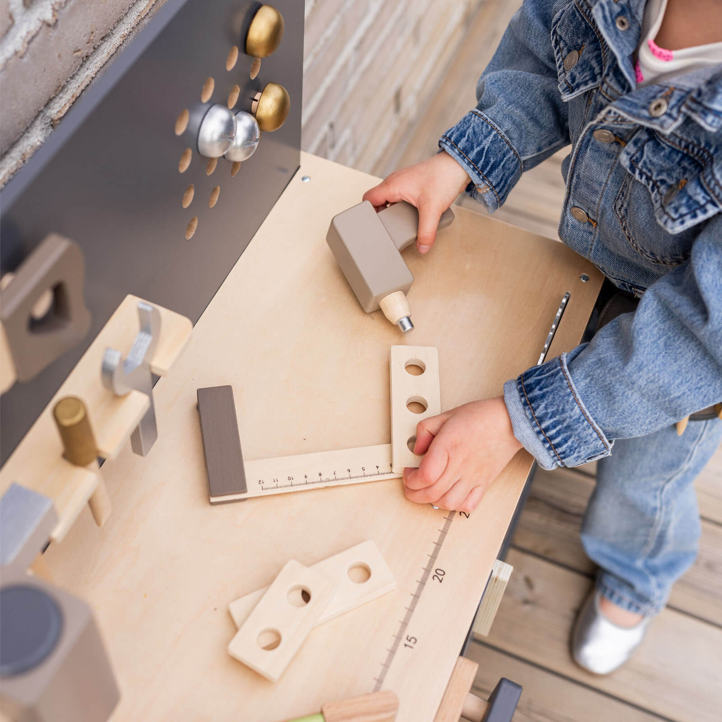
farther from camera: pixel (610, 155) than pixel (171, 18)?
A) Yes
B) No
=> A
Work out how far the ruler seen at (316, 471) is from the camera's viewpoint.
A) 22 cm
B) 34 cm
C) 78 cm
D) 51 cm
=> C
Could you estimate how far the wooden block seen at (341, 581) is from the camera?
A) 23 cm
B) 131 cm
C) 73 cm
D) 41 cm
=> C
